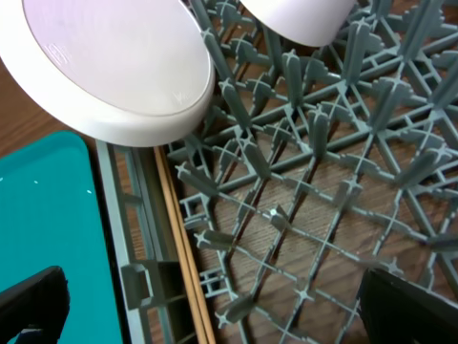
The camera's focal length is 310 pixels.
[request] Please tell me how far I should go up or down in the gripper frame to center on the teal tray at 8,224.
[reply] 15 cm down
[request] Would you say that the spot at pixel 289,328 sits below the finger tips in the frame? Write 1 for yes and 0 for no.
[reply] 1
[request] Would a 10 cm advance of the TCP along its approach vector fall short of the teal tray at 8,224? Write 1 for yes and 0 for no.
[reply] 1
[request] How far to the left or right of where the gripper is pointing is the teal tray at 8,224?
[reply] 26 cm to the left
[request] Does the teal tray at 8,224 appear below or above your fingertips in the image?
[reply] above
